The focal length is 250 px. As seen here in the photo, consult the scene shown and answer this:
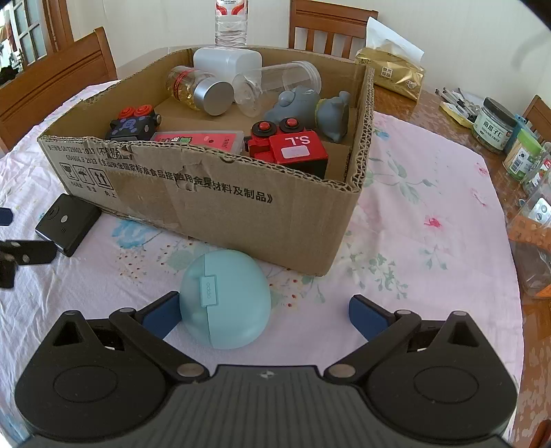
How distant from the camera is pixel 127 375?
4.9cm

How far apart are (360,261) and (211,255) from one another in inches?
3.86

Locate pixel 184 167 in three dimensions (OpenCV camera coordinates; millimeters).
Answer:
(-39, -33, 115)

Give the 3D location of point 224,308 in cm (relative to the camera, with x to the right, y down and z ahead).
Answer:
(-2.0, 3.4, 11.7)

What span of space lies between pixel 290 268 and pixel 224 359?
0.228 ft

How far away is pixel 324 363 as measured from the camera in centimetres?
12.9

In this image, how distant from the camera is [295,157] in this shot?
6.34 inches

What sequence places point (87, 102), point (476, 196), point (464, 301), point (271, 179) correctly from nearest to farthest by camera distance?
point (271, 179), point (464, 301), point (87, 102), point (476, 196)

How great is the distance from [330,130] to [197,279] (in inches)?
6.55

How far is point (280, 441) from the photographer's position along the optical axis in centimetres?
3.5

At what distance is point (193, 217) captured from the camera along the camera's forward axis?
0.146 m

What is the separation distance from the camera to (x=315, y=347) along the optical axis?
0.134 meters

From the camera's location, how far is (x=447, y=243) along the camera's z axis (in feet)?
0.581

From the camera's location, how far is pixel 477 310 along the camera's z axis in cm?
14.1

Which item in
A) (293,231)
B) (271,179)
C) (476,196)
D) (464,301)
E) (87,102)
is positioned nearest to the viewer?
(271,179)

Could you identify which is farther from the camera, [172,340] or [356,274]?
[356,274]

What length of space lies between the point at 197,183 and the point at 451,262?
0.194 m

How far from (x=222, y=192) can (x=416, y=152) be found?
0.248m

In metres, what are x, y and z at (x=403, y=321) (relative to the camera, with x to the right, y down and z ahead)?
(0.049, 0.030, 0.079)

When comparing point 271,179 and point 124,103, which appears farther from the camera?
point 124,103

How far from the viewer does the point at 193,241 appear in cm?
17.4

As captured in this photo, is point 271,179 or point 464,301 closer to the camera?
point 271,179

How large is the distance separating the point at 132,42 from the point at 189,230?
1708 millimetres
